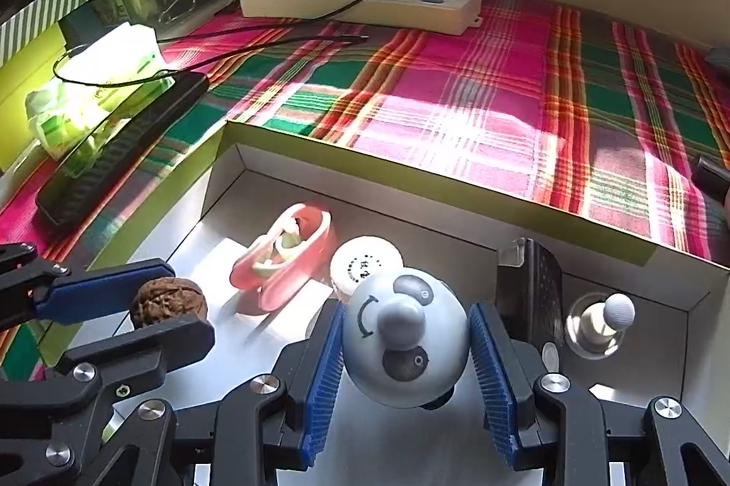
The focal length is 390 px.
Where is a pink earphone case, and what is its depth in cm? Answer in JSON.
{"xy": [285, 260], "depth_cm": 14.7}
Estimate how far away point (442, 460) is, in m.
0.112
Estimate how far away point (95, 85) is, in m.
0.230
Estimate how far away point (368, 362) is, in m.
0.104
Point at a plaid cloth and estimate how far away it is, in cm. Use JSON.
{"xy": [471, 106], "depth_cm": 23.4}
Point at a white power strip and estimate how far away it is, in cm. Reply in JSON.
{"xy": [366, 8], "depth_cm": 31.6}
